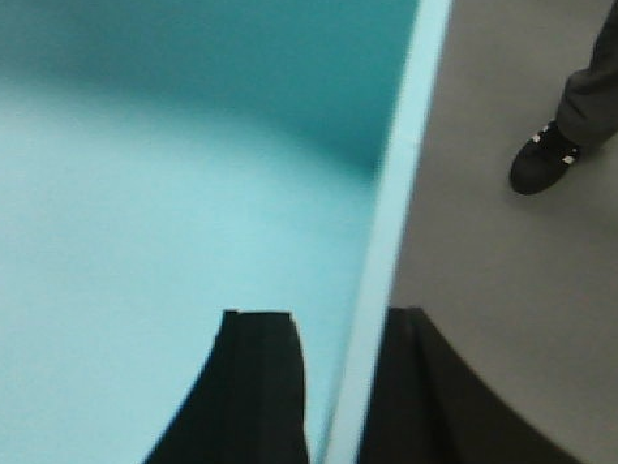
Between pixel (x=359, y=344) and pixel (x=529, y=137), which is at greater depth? pixel (x=529, y=137)
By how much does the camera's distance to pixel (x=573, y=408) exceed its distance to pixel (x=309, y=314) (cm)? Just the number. 100.0
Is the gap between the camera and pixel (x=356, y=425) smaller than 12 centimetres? Yep.
